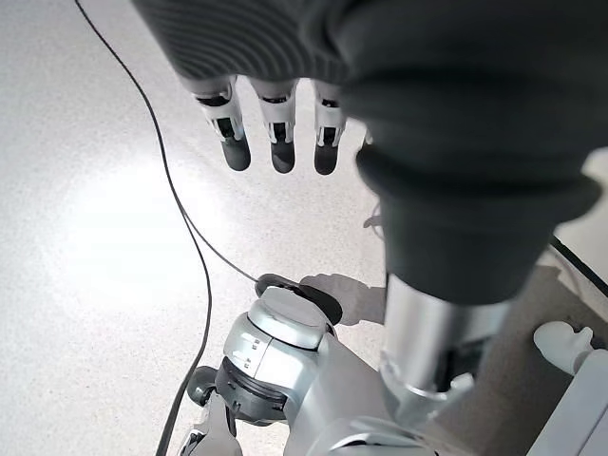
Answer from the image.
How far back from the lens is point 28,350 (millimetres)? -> 590
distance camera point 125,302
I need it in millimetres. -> 611
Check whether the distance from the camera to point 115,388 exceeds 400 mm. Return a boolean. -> True
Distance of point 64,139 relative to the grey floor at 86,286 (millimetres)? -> 311
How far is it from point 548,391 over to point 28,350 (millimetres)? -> 1150
